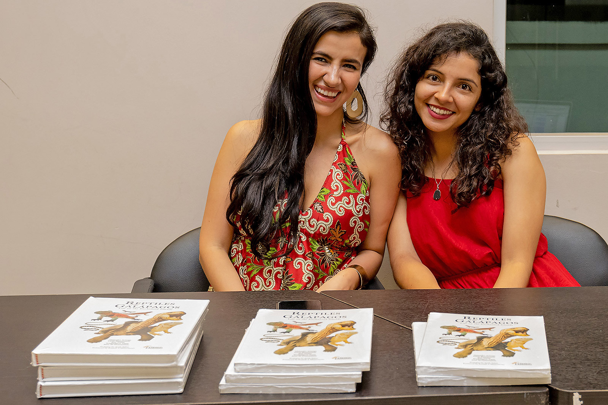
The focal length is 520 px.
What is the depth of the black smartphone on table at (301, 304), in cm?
118.4
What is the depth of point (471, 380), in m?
0.845
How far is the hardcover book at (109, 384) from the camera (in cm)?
84.5
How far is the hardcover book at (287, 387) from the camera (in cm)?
83.5
